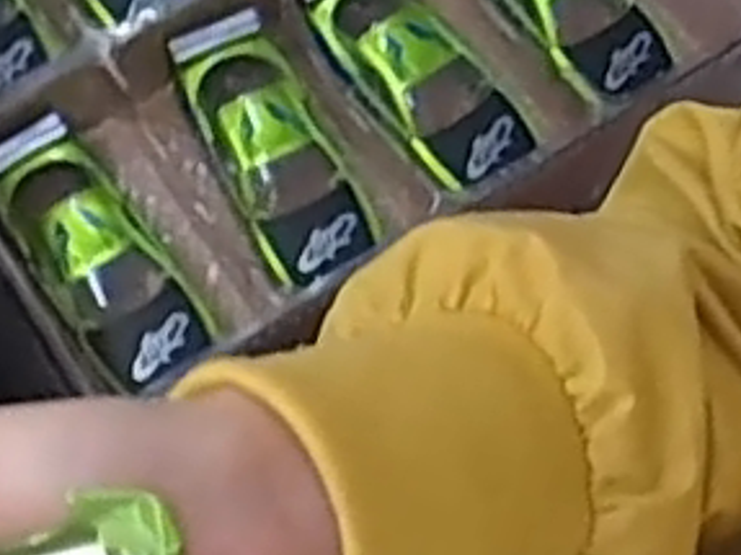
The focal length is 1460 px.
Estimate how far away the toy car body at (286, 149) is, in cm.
63.5
